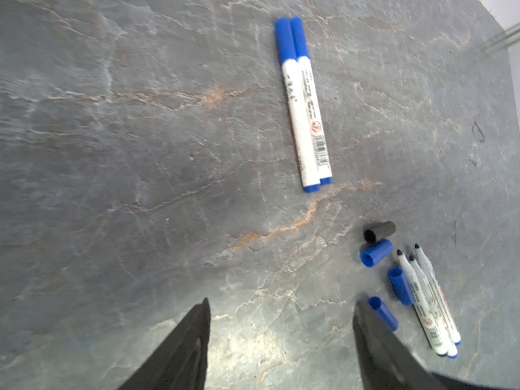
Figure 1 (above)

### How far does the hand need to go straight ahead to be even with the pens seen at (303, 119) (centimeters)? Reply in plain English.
Looks like 12.1 cm.

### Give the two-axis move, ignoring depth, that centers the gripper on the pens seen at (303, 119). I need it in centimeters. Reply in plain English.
The move is 2.4 cm right and 5.7 cm up.

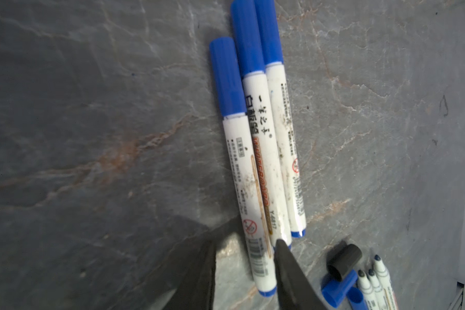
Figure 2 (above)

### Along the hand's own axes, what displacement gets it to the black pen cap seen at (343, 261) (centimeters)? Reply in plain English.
Approximately 8.9 cm right, 5.7 cm down and 3.2 cm forward.

